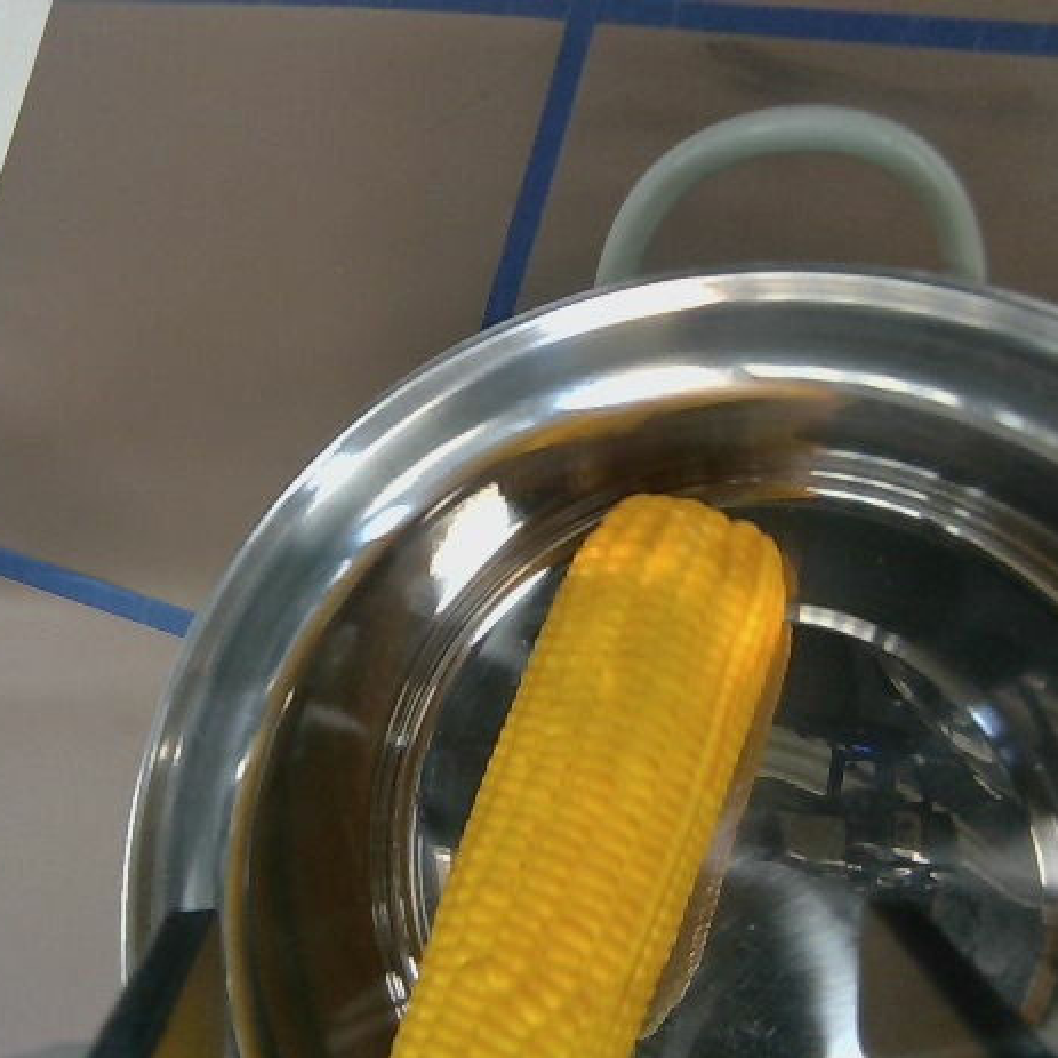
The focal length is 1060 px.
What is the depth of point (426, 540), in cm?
23.4
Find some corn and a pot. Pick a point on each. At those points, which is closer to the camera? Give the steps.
Corn: pixel (650, 675), depth ≈ 22.6 cm
Pot: pixel (949, 446), depth ≈ 20.3 cm
Comparison: 20.3 < 22.6
Closer to the camera: pot
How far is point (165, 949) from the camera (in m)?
0.133
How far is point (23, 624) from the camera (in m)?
0.406
